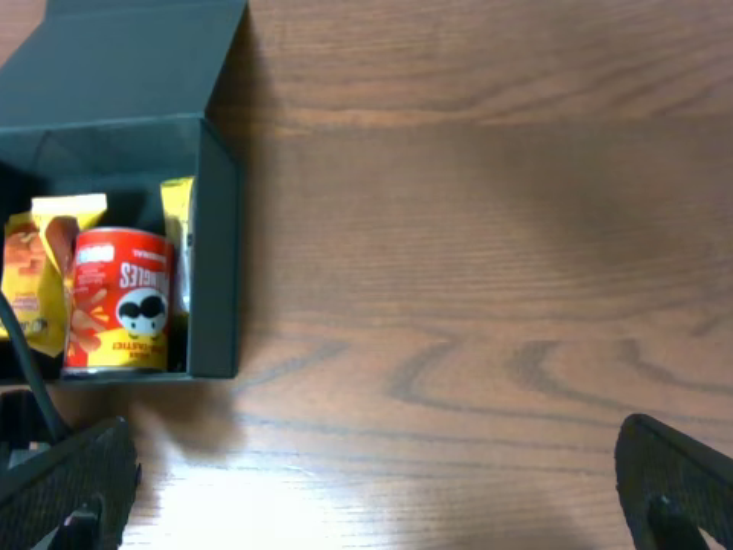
- the can at <122, 257> lateral offset relative to the gripper: 174 mm to the left
- finger-to-lid at <116, 61> gap: 410 mm
- the can at <122, 257> forward offset from fingertips along the gripper's axis: 247 mm
